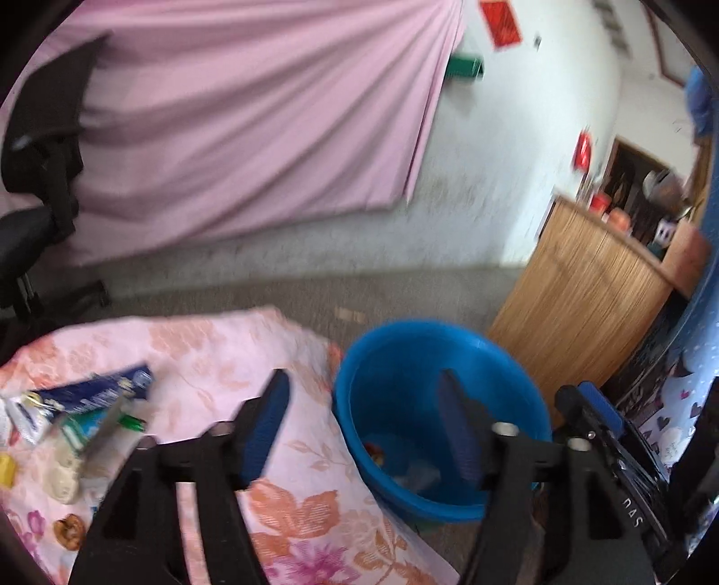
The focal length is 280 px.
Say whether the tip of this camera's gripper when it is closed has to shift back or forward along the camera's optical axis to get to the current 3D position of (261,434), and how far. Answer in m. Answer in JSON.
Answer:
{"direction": "back", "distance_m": 0.054}

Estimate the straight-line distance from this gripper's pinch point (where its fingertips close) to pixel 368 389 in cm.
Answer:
26.3

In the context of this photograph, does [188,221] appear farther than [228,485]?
Yes

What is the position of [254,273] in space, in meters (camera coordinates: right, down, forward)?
(-0.448, -0.126, 1.103)

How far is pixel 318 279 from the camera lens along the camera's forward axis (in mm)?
1251

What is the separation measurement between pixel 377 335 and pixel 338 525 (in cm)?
23.6

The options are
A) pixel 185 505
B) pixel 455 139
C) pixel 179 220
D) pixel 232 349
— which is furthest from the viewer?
pixel 455 139

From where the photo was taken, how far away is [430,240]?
1503 mm

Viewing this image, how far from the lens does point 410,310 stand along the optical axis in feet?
4.069

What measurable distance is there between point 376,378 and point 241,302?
80.0 cm

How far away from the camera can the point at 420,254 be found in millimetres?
1533

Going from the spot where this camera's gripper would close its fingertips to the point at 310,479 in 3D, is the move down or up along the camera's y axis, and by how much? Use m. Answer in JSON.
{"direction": "down", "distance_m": 0.078}

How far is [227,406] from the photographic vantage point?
0.182 meters

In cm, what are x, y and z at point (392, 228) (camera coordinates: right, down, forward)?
(15.6, -36.8, 131.4)

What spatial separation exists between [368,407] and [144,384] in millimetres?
337

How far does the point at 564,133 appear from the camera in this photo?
1.471 metres

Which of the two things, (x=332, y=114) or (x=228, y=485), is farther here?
(x=332, y=114)

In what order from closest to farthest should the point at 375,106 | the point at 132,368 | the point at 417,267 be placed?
the point at 132,368 < the point at 375,106 < the point at 417,267

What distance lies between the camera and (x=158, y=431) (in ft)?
0.483

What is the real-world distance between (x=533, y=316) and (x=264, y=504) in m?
0.783

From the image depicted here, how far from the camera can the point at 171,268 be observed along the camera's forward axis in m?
0.886

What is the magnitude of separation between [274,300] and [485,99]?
143.7cm

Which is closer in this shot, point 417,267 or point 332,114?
point 332,114

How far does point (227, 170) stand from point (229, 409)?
2.705ft

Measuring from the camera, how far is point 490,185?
1446 millimetres

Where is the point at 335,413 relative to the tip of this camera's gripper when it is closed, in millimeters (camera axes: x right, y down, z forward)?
(-23, 66, 109)

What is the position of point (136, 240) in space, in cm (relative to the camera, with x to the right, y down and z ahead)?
(-74.4, -20.8, 67.6)
